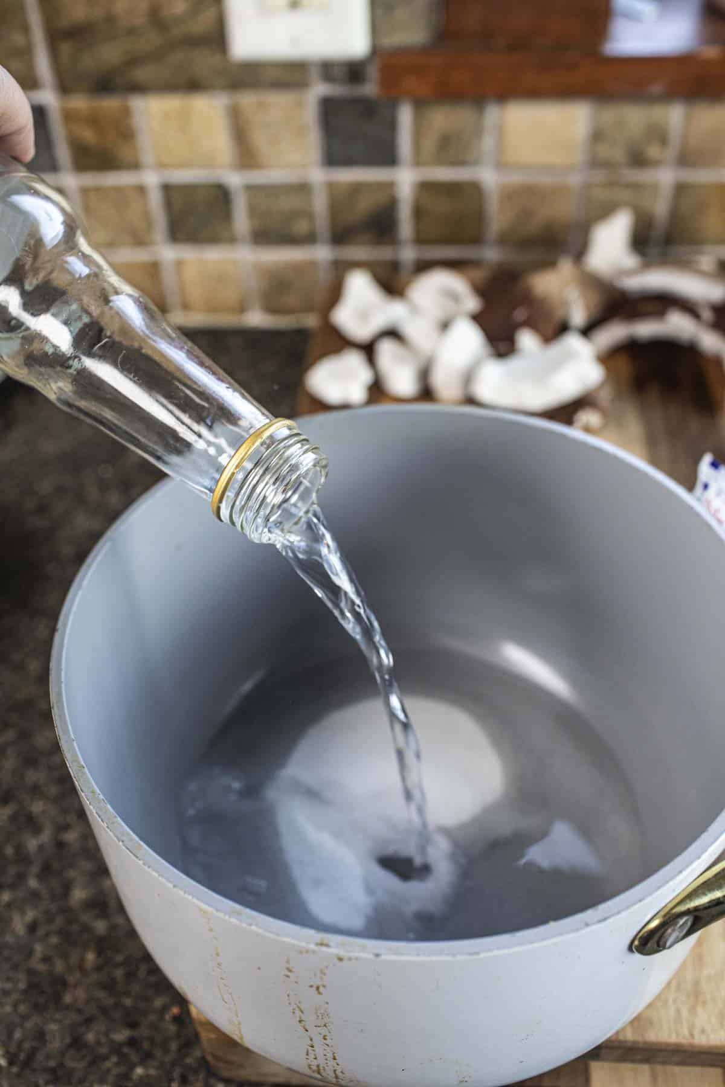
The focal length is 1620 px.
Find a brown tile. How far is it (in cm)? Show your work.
Location: (188, 130)
Edges: (147, 103), (231, 157)
Apparent span = √((231 − 147)² + (157 − 103)²) = 100 px
Physical span ≈ 6.1 cm
Depth = focal length × physical span ÷ apparent span = 1620 × 6.1 ÷ 100 = 98.8 cm
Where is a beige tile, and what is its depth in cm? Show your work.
Location: (541, 133)
Edges: (500, 137), (583, 128)
Apparent span = √((583 − 500)² + (137 − 128)²) = 83 px
Physical span ≈ 5.0 cm
Depth = focal length × physical span ÷ apparent span = 1620 × 5.0 ÷ 83 = 97.6 cm
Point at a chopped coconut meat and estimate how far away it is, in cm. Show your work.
Location: (539, 376)
Edges: (470, 391), (600, 363)
Apparent span = √((600 − 470)² + (391 − 363)²) = 133 px
Physical span ≈ 7.4 cm
Depth = focal length × physical span ÷ apparent span = 1620 × 7.4 ÷ 133 = 90.1 cm
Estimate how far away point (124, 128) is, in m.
0.985
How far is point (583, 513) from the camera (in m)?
0.781
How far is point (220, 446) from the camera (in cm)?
67.3
